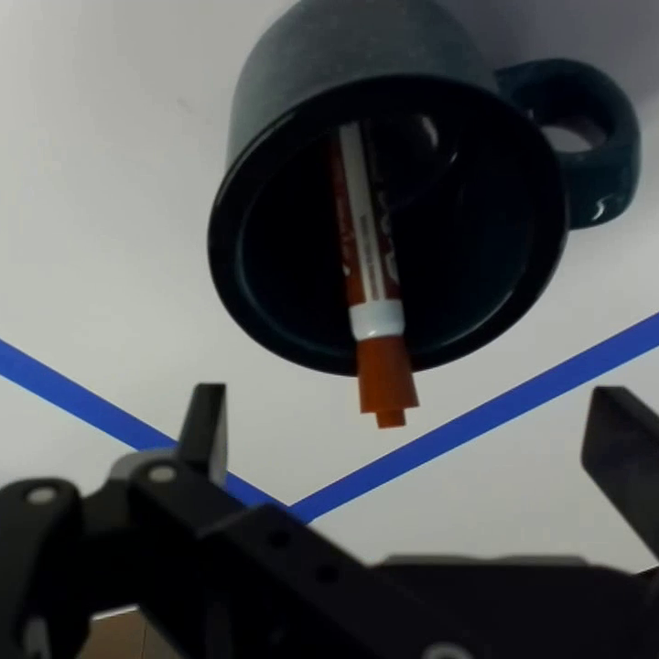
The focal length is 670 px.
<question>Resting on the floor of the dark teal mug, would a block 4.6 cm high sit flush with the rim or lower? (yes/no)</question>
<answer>yes</answer>
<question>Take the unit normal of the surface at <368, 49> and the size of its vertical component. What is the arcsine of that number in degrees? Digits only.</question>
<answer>4</answer>
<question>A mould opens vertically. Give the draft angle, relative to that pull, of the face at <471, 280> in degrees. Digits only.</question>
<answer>8</answer>
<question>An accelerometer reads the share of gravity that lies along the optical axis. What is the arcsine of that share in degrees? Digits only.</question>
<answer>47</answer>
